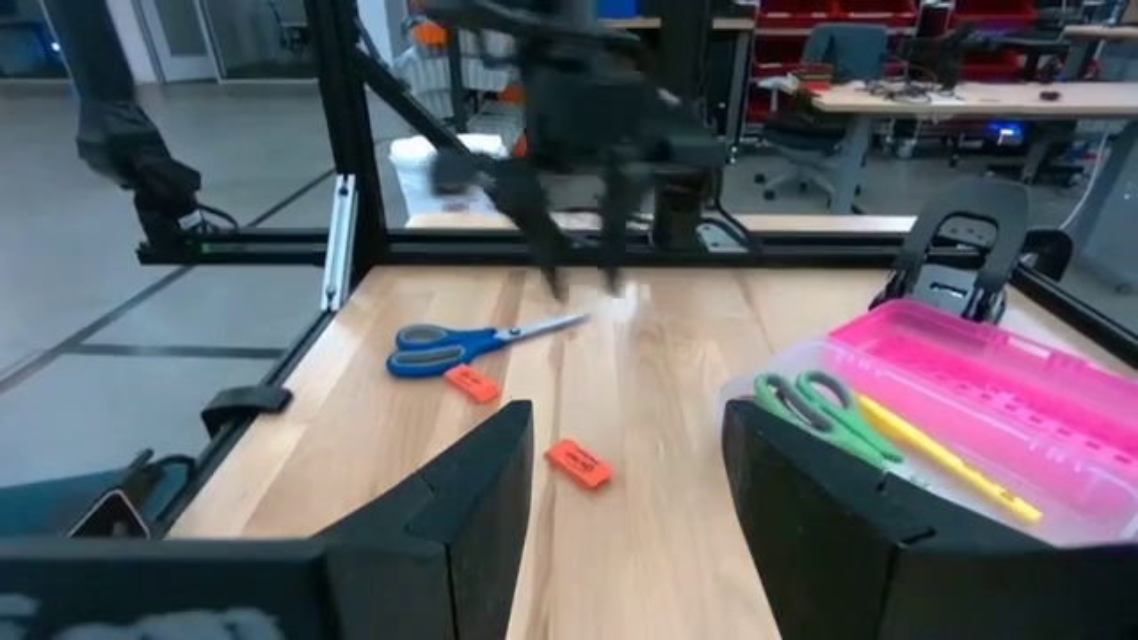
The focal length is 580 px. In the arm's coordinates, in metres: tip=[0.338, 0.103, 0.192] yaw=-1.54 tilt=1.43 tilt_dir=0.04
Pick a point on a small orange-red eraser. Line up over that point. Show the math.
Small orange-red eraser: pixel (464, 376)
Where the gripper would land: below the image
Offset right in the image ≈ -0.106 m
Offset up in the image ≈ 0.308 m
Image right, in the arm's axes = (cos(yaw), sin(yaw)) = (cos(-1.54), sin(-1.54)) = (0.031, -1.000)
Image up, in the arm's axes = (-sin(yaw), cos(yaw)) = (1.000, 0.031)
Move = offset right × image right + offset up × image up = -0.106 × (0.031, -1.000) + 0.308 × (1.000, 0.031) = (0.305, 0.116) m
New position = tip + move = (0.338, 0.103) + (0.305, 0.116) = (0.643, 0.219) m
Length of the move = √(0.305² + 0.116²) = 0.326 m
Lined up to begin with (within 0.02 m)? 0.326 ≥ 0.02, so no
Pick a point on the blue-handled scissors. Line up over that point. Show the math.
Blue-handled scissors: pixel (436, 347)
Where the gripper would land: below the image
Offset right in the image ≈ -0.136 m
Offset up in the image ≈ 0.343 m
Image right, in the arm's axes = (cos(yaw), sin(yaw)) = (cos(-1.54), sin(-1.54)) = (0.031, -1.000)
Image up, in the arm's axes = (-sin(yaw), cos(yaw)) = (1.000, 0.031)
Move = offset right × image right + offset up × image up = -0.136 × (0.031, -1.000) + 0.343 × (1.000, 0.031) = (0.339, 0.147) m
New position = tip + move = (0.338, 0.103) + (0.339, 0.147) = (0.677, 0.250) m
Length of the move = √(0.339² + 0.147²) = 0.369 m
Lined up to begin with (within 0.02 m)? 0.369 ≥ 0.02, so no
